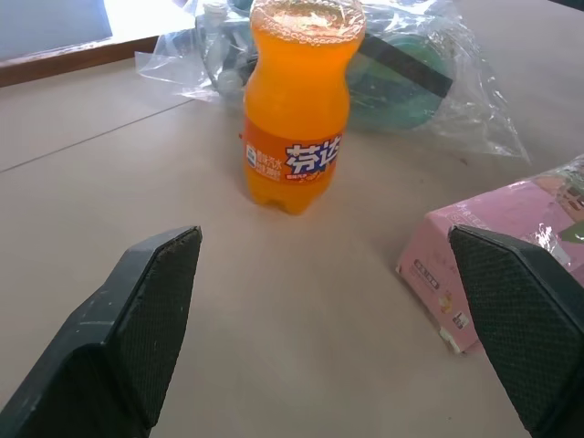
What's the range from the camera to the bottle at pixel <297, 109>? 179 millimetres
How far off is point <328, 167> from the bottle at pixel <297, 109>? 47 millimetres
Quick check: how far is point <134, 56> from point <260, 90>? 197 millimetres
